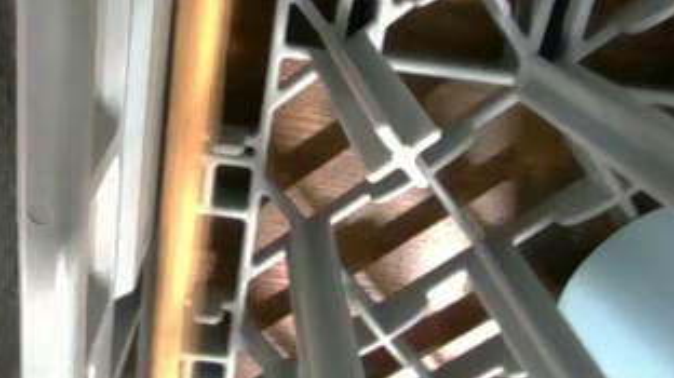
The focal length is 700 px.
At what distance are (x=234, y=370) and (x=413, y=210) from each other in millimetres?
76

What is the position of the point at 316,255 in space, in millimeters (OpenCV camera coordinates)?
(-6, 17, 183)

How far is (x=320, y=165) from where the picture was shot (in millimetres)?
208

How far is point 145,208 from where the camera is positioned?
0.561ft

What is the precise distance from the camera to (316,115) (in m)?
0.201

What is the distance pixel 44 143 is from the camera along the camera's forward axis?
100mm

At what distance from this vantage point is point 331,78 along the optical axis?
0.160 m

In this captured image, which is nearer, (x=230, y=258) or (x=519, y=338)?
(x=519, y=338)

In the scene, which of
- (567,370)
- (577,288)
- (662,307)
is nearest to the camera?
(567,370)

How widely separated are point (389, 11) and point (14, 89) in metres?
0.107

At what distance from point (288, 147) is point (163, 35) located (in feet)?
0.195

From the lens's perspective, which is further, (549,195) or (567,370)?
(549,195)

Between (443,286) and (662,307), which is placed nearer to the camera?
(662,307)

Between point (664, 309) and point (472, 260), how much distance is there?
0.049 m

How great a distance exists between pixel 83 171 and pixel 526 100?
0.120 m

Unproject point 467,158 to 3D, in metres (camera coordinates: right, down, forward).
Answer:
(0.037, -0.009, 0.215)

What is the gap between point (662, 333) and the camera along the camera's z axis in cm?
18.0

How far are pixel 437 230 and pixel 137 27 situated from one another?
0.123m

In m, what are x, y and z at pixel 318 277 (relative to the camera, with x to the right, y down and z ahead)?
(-0.005, 0.022, 0.174)

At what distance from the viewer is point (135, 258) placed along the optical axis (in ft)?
0.531

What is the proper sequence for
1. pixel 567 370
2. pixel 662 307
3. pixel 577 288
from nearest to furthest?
pixel 567 370 < pixel 662 307 < pixel 577 288

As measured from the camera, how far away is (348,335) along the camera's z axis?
0.153 meters

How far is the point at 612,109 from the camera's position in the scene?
0.503ft
